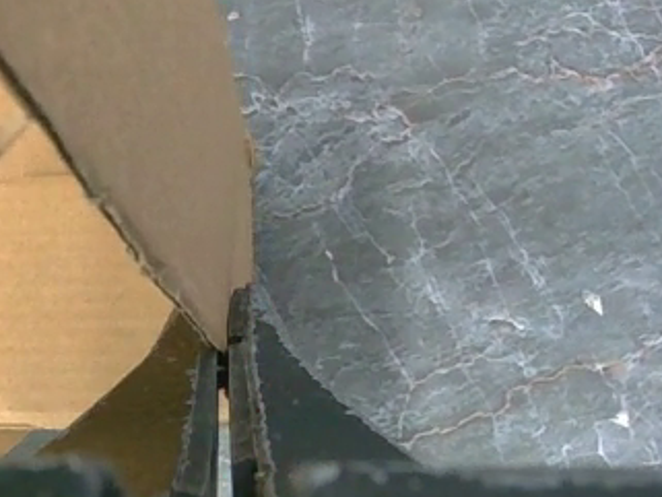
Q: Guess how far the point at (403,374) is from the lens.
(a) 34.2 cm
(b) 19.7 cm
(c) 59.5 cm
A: (b) 19.7 cm
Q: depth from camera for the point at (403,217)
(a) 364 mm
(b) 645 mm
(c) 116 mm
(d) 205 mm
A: (d) 205 mm
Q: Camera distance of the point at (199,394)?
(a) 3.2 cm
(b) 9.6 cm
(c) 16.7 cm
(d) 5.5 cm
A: (b) 9.6 cm
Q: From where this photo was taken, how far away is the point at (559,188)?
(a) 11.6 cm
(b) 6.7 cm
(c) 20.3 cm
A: (c) 20.3 cm
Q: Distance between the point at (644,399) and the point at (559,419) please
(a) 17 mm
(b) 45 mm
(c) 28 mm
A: (a) 17 mm
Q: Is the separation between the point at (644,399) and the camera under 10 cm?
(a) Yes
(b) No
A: (b) No
